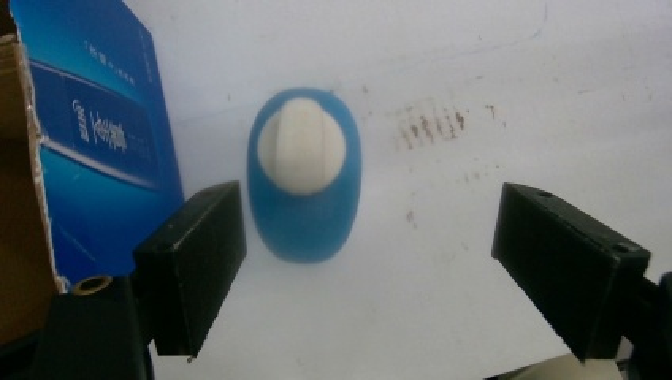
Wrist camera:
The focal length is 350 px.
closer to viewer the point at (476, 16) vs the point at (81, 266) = point at (81, 266)
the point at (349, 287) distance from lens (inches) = 12.3
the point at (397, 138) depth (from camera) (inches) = 12.7
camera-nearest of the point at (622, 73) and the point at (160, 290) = point at (160, 290)
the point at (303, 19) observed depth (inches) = 12.7
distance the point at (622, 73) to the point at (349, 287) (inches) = 13.4
